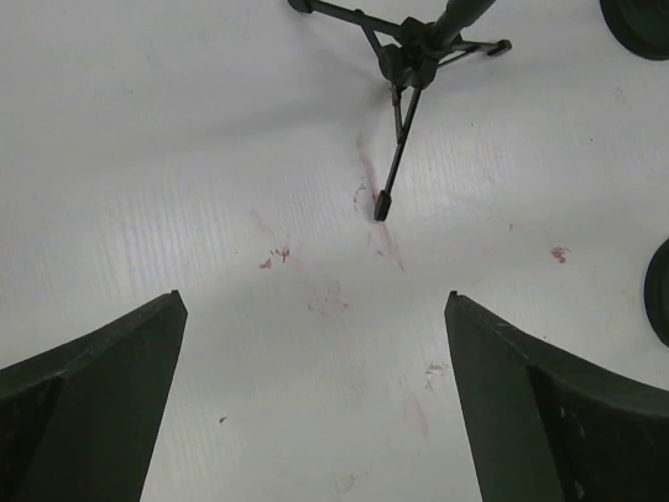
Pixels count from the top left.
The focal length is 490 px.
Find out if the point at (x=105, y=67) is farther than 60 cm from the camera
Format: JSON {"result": false}
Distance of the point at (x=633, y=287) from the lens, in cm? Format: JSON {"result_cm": 41.6}
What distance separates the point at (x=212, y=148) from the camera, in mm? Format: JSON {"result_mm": 352}
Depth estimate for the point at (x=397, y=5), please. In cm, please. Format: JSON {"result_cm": 38.1}
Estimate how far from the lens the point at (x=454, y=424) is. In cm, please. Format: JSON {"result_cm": 38.3}
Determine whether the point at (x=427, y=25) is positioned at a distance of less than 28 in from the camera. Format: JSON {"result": true}
